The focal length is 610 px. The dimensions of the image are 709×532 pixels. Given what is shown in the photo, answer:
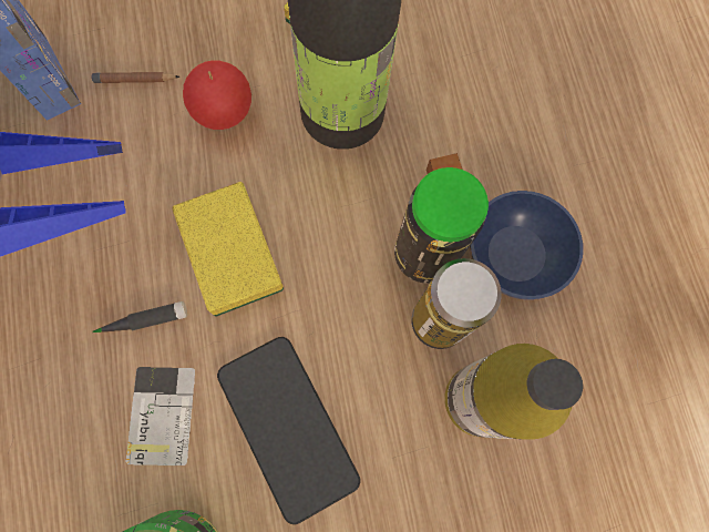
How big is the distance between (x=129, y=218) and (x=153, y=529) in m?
0.29

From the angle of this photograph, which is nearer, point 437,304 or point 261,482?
point 437,304

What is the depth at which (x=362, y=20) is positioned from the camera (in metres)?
0.43

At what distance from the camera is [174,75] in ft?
2.09

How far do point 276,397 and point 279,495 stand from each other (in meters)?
0.08

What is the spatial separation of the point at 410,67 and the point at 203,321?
1.126 feet

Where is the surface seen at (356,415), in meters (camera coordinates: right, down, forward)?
(0.002, 0.136, 0.561)

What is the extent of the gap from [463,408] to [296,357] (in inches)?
6.41

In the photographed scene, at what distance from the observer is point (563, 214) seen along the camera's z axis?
0.58m

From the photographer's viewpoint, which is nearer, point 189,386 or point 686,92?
point 189,386

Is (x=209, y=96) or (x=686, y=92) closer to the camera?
(x=209, y=96)

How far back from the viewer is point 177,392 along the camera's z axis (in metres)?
0.56

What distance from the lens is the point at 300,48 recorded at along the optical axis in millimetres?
490

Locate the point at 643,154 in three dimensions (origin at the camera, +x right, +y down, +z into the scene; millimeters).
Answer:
(300, -116, 637)

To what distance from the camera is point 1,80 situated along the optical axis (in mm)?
638

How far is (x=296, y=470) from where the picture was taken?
0.54m

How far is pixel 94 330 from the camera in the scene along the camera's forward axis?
56.5 centimetres
